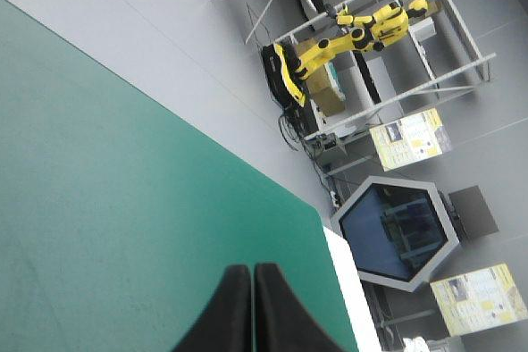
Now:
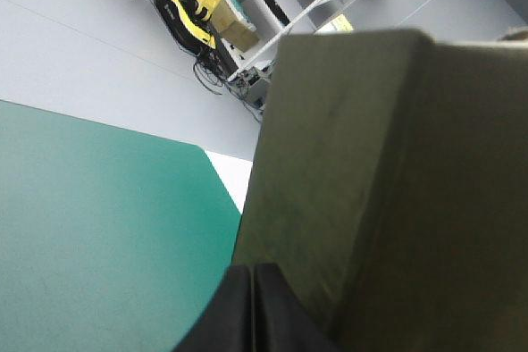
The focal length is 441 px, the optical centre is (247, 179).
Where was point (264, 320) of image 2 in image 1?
on the gripper
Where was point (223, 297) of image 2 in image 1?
on the gripper
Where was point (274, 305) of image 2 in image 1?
on the gripper
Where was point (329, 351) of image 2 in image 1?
on the gripper
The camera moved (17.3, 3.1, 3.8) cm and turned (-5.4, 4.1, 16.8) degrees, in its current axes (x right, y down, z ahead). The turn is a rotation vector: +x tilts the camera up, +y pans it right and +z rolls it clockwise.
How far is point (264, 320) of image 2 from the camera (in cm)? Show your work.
Same point in image 1: it moves with the camera, so can't triangulate
Estimated depth ≈ 8.9 cm
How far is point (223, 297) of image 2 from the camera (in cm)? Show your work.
Same point in image 1: it moves with the camera, so can't triangulate
Estimated depth ≈ 9.6 cm
